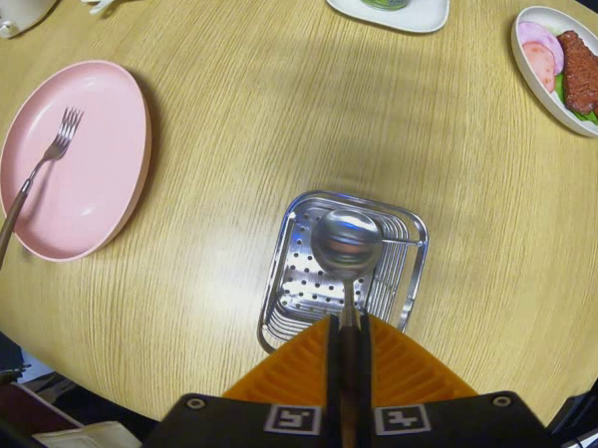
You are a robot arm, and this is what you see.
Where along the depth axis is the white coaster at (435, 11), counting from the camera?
254 mm
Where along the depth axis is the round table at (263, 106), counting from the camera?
264 mm
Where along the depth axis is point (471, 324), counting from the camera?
252 mm
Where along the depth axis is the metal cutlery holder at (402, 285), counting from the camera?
254 mm
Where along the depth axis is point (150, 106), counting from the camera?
266 mm
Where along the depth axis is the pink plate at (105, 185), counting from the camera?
258 mm
